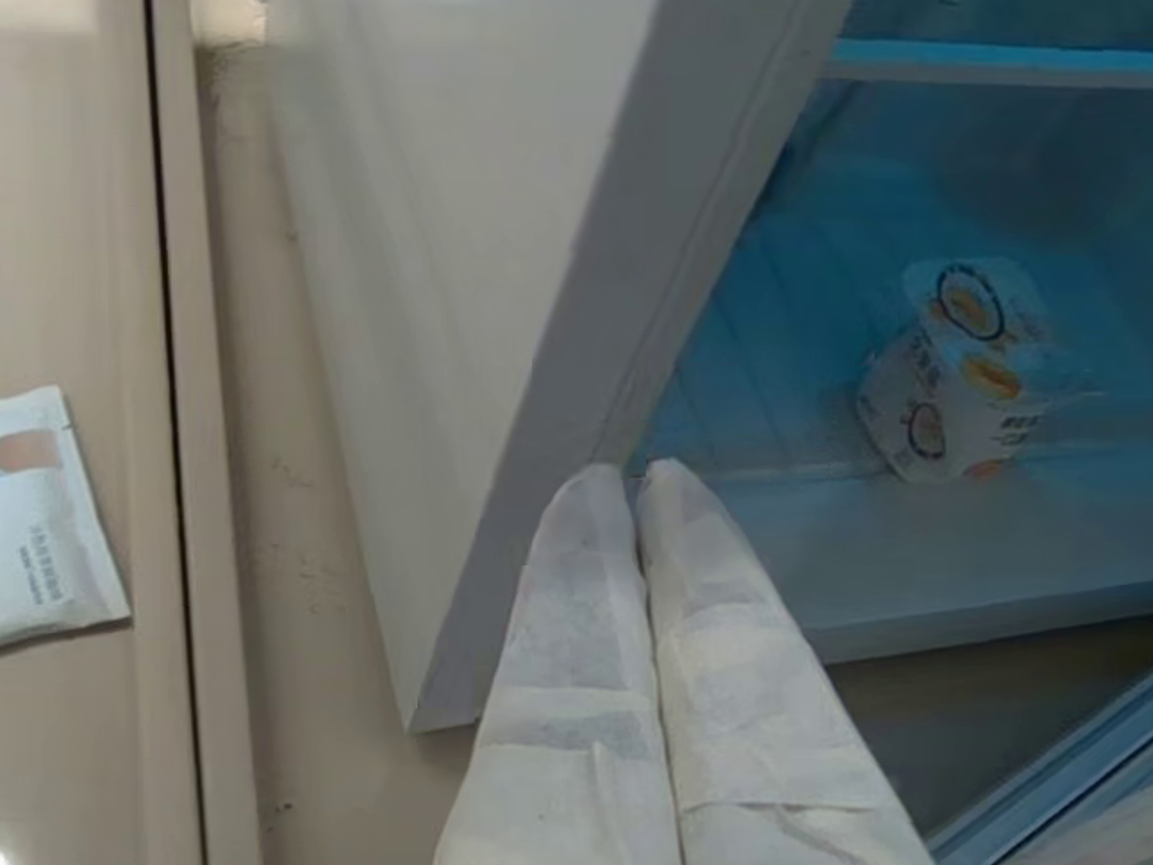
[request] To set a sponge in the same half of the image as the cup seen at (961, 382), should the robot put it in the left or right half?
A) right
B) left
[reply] A) right
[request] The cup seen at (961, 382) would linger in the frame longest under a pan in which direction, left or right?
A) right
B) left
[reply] A) right
